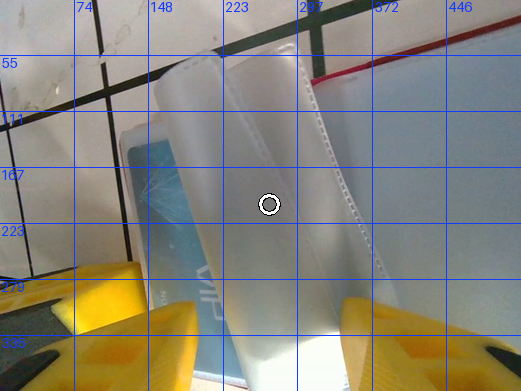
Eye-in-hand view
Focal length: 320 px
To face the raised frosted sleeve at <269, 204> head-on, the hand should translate 0.0 centimetres right and 3.2 centimetres up.
